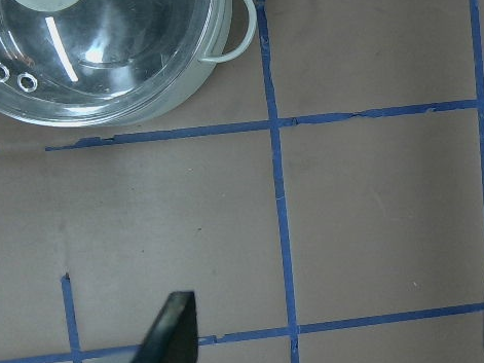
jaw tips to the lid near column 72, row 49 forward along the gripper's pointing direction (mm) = 296
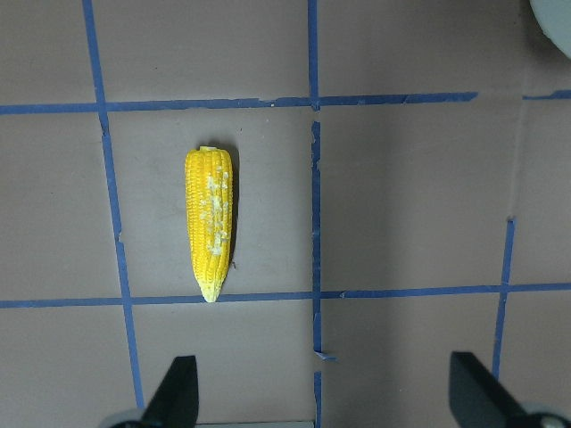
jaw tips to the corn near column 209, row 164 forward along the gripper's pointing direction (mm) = 284
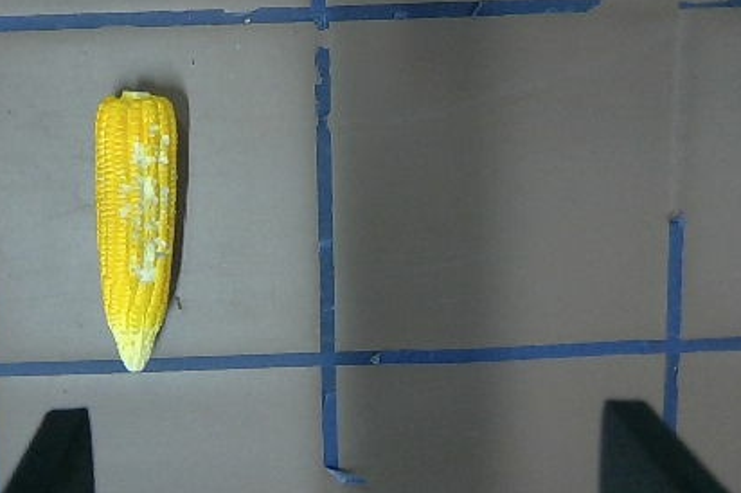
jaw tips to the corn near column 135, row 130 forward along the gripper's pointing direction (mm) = 349
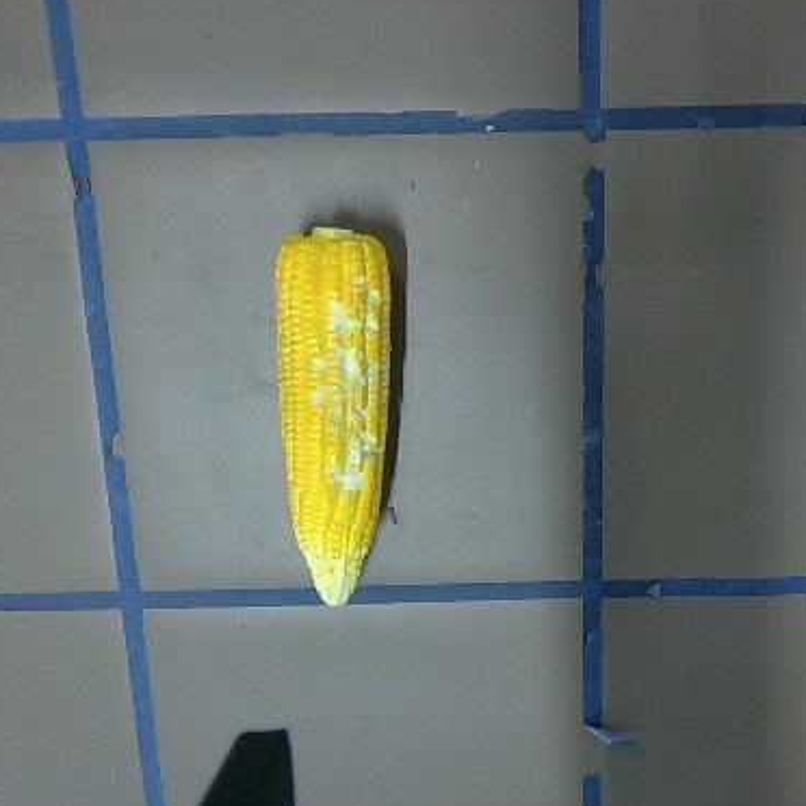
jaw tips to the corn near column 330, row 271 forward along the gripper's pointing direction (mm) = 282
